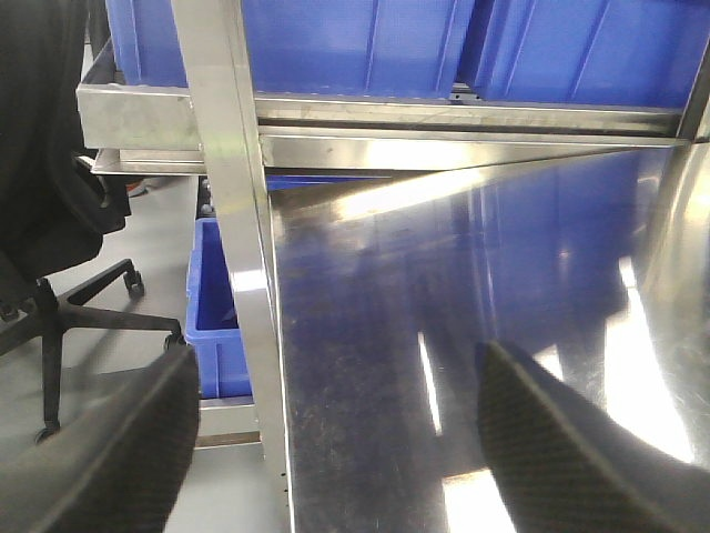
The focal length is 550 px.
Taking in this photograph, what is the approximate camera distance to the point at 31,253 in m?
1.129

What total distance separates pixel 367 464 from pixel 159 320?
1.261 meters

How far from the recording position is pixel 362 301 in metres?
0.483

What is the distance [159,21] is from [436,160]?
1.171 feet

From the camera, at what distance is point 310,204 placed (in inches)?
24.73

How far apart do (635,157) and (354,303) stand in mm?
452

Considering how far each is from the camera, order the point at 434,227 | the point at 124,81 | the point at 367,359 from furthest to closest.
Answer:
the point at 124,81, the point at 434,227, the point at 367,359

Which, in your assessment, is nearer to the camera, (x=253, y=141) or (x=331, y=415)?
(x=331, y=415)

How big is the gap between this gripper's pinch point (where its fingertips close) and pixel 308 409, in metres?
0.283

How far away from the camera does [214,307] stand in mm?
1001

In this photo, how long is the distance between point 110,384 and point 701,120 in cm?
136.1

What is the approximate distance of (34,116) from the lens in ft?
3.291

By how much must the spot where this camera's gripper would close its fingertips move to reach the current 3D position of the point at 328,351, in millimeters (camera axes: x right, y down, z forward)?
(-11, 56, 314)

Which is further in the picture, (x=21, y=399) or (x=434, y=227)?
(x=21, y=399)

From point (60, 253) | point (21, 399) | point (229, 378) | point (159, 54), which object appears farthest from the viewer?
point (21, 399)

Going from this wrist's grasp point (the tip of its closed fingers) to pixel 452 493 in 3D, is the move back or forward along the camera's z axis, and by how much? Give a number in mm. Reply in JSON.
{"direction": "forward", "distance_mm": 212}

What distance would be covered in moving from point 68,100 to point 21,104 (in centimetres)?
8.3

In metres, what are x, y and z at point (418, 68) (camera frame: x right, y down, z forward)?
(0.103, -0.235, 0.740)

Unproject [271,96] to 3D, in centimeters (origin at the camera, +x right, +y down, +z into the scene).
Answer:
(-8.5, -17.5, 65.8)

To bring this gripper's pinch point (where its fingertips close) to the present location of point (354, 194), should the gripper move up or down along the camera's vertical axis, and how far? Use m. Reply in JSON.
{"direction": "up", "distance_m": 0.086}

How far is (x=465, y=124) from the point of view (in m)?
0.704

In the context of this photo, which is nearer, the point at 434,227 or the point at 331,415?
the point at 331,415

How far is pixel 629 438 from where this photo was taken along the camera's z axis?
0.271 feet

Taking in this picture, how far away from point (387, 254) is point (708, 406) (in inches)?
11.08

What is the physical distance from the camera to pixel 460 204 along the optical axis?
61.6 centimetres

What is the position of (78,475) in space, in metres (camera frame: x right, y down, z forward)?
(-0.033, 0.029, 0.070)

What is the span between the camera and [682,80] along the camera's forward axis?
0.748 meters
